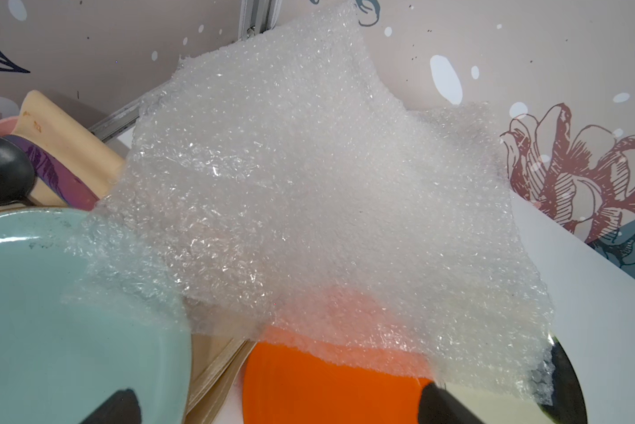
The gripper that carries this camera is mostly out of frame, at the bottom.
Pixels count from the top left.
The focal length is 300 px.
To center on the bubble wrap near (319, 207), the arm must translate right.
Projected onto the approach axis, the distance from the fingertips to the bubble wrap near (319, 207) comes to 15.3 cm.
